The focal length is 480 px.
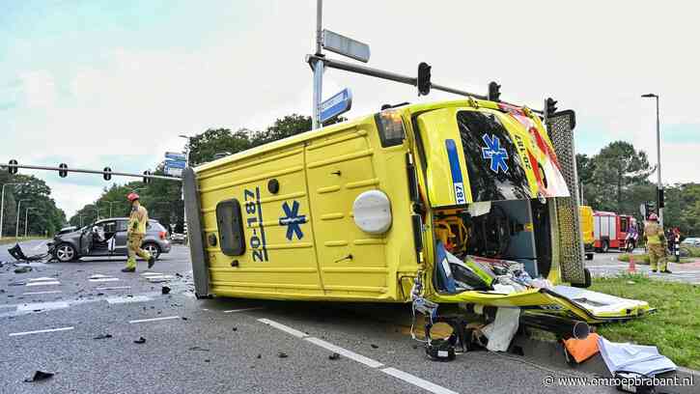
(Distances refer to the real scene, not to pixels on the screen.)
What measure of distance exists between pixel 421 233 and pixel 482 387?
1.36 m

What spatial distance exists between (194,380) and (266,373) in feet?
1.70

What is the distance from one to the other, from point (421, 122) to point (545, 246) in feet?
7.88

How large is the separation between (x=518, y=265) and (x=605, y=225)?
96.2 feet

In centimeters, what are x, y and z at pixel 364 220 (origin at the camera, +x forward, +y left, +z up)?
(447, -14, -22)

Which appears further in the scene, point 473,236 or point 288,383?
point 473,236

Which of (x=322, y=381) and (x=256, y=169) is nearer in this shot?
(x=322, y=381)

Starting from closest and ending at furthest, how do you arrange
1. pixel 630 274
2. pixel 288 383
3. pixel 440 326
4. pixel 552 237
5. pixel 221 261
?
1. pixel 288 383
2. pixel 440 326
3. pixel 552 237
4. pixel 221 261
5. pixel 630 274

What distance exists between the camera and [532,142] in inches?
191

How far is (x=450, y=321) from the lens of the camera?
416 cm

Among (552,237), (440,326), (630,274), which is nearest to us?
(440,326)

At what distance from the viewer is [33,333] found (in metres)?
4.84

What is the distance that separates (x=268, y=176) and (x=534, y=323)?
10.8 feet

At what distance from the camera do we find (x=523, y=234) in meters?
5.62

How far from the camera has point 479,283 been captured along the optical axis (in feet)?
15.0

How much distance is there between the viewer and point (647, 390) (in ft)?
10.1

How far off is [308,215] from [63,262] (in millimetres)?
13255

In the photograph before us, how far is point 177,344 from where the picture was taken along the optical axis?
4477 mm

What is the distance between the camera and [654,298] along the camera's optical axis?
19.8 ft

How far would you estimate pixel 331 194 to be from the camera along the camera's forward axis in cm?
491

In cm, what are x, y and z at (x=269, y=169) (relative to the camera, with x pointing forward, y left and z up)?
(567, 95, 33)

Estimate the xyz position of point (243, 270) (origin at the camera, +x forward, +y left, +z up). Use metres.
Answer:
(6.26, 1.39, -0.97)

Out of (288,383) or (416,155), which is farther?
(416,155)
